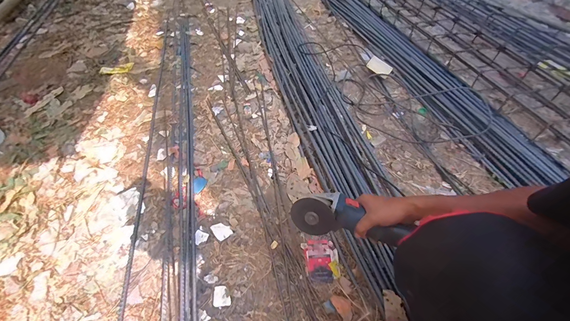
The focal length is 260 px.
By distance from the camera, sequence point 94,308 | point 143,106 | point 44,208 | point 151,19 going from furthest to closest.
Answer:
point 151,19 > point 143,106 > point 44,208 > point 94,308

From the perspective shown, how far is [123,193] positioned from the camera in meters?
0.826

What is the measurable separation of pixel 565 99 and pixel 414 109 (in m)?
0.537

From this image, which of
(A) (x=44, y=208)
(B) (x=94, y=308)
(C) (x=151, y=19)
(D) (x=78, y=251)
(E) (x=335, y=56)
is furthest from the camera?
(C) (x=151, y=19)

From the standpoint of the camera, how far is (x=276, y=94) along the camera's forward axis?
43.93 inches

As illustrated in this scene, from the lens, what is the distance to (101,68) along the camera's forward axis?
4.048 feet

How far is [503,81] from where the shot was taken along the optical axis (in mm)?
1084

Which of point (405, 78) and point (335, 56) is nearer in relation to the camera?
point (405, 78)

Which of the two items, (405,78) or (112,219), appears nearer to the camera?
(112,219)

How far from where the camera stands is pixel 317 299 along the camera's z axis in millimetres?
628

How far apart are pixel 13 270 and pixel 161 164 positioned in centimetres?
45.8

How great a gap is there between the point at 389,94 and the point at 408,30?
50.6cm

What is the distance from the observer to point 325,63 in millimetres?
1221

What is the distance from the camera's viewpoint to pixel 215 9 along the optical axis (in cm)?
156.7

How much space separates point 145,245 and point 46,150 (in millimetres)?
581

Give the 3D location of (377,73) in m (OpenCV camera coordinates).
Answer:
(0.393, -0.371, 1.111)

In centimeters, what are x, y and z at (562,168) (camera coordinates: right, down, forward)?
(84.6, 2.4, 79.5)

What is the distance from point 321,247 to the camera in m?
0.708

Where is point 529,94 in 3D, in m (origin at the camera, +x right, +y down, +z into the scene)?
(0.949, -0.256, 1.007)

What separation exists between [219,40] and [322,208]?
1223 mm

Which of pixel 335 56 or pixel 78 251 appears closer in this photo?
pixel 78 251

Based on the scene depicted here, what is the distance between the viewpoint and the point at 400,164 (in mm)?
872

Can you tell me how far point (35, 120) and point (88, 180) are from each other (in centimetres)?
43.2
